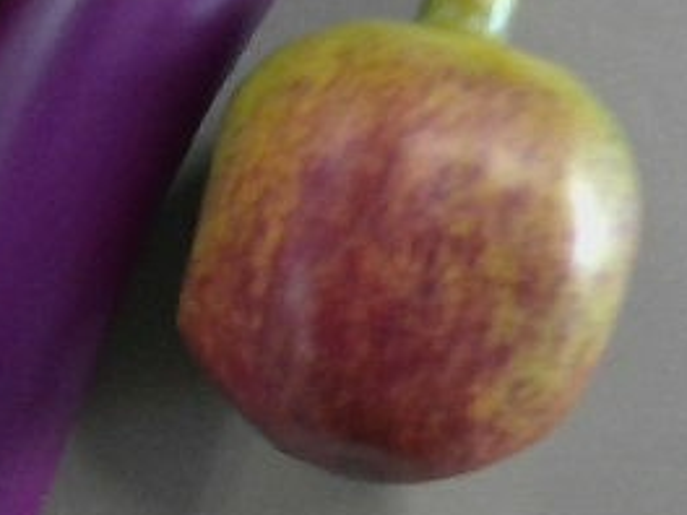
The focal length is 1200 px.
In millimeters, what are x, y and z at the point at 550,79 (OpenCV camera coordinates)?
(32, -28, 187)

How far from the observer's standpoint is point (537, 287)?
176 mm

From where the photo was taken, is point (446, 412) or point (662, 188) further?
point (662, 188)

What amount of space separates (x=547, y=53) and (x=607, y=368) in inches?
2.61

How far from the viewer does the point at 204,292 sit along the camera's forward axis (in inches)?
7.43

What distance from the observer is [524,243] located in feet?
0.573

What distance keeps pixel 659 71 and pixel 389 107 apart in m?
0.099

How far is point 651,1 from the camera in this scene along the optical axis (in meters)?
0.251

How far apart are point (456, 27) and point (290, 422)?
2.74 inches

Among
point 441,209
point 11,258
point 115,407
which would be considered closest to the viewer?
point 441,209

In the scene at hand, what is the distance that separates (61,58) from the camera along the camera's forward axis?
7.90 inches

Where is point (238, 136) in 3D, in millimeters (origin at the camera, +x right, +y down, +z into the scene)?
(-17, -19, 188)

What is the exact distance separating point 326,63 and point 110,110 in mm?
42

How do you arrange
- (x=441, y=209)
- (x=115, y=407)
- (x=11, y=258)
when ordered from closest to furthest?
(x=441, y=209), (x=11, y=258), (x=115, y=407)

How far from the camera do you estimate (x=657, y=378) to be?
0.839 ft

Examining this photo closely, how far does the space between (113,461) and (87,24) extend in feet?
0.295

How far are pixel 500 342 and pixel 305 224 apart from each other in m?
0.033

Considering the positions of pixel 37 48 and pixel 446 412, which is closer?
pixel 446 412

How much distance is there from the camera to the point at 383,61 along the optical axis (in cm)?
17.9

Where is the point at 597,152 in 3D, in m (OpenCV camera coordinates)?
(0.038, -0.016, 0.182)

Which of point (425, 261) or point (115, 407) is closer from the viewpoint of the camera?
point (425, 261)

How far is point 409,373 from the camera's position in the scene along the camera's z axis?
176 mm

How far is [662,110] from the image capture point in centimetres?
25.3
